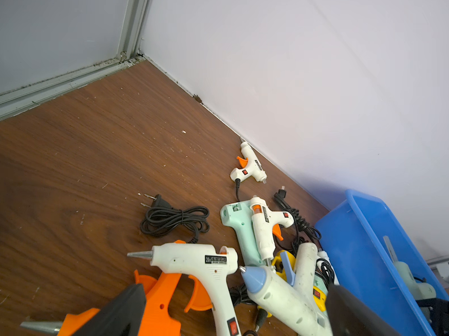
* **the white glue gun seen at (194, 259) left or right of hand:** left
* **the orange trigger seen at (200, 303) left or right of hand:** left
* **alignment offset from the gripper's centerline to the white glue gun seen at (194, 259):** 4.1 centimeters left; 8.2 centimeters down
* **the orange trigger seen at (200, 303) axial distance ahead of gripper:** 6.7 centimeters
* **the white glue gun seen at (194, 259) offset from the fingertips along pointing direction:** 8.9 centimeters
